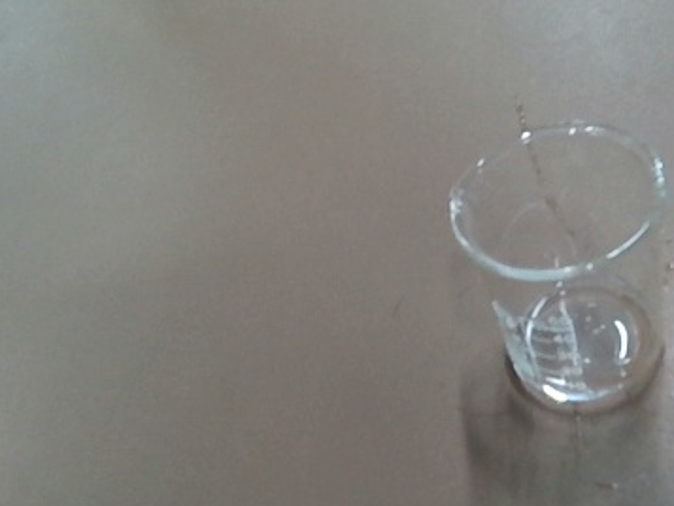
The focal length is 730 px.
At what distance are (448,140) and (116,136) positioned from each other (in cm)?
18.0

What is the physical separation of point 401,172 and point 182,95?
0.15 m

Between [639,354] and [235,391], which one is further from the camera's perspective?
[235,391]

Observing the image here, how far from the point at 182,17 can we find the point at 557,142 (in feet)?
0.86

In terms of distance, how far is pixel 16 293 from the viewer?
12.78 inches

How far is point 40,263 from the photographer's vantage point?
13.08 inches

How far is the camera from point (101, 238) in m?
0.33

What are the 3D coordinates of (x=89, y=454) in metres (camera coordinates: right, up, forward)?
(-0.082, -0.068, 0.248)

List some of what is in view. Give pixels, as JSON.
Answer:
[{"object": "beaker", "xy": [561, 270]}]

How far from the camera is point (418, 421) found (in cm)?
20.7

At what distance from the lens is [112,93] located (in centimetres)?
41.1

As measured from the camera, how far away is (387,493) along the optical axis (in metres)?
0.20

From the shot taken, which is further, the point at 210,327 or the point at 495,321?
the point at 210,327

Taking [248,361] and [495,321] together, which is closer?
[495,321]

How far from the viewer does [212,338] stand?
0.856ft

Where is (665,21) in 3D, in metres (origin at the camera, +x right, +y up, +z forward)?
(0.128, 0.090, 0.280)

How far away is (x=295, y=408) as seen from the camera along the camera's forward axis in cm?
22.7

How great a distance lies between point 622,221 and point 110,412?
0.18 metres
